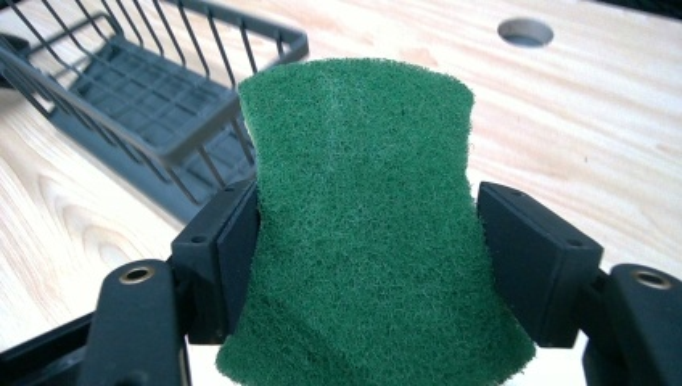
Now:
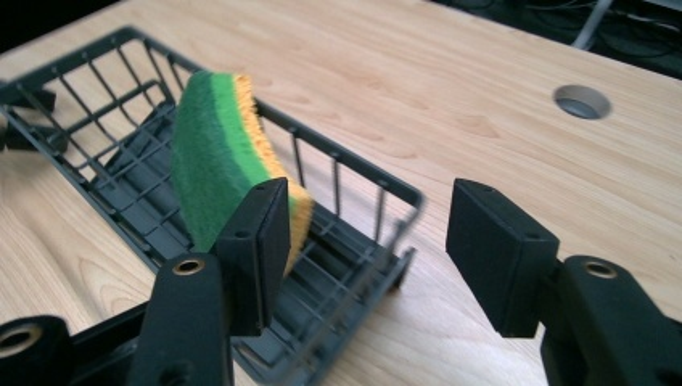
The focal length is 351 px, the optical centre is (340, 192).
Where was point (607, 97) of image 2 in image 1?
[550, 27]
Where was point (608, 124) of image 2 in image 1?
[548, 51]
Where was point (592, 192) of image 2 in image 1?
[520, 107]
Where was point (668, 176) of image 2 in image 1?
[596, 92]
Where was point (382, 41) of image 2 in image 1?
out of view
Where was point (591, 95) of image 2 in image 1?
[536, 28]
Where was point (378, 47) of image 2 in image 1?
out of view
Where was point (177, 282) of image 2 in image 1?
on the gripper
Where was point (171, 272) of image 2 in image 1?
on the gripper
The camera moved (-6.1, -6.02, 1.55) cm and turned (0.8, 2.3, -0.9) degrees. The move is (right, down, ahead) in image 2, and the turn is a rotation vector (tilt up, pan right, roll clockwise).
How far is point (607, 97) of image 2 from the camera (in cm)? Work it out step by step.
Same point in image 1: (550, 27)
Lens distortion: small
Without the rotation = (550, 27) rotated by (-0.8, -2.3, 0.9) degrees = (532, 40)
Shift in x = 532 - 607 = -75 px
Pixels from centre = 532 - 340 = 192 px
Depth = (focal length * move right - pixels from centre * move ahead) / shift = (351 * (-6.1) - 192 * 1.55) / (-75) = (-2141.1 - 297.6) / (-75) = -2438.7 / (-75) = 32.5 cm
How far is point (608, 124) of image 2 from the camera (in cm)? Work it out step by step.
Same point in image 1: (548, 51)
Lens distortion: small
Without the rotation = (548, 51) rotated by (-0.8, -2.3, 0.9) degrees = (530, 63)
Shift in x = 530 - 608 = -78 px
Pixels from centre = 530 - 340 = 190 px
Depth = (focal length * move right - pixels from centre * move ahead) / shift = (351 * (-6.1) - 190 * 1.55) / (-78) = (-2141.1 - 294.5) / (-78) = -2435.6 / (-78) = 31.2 cm
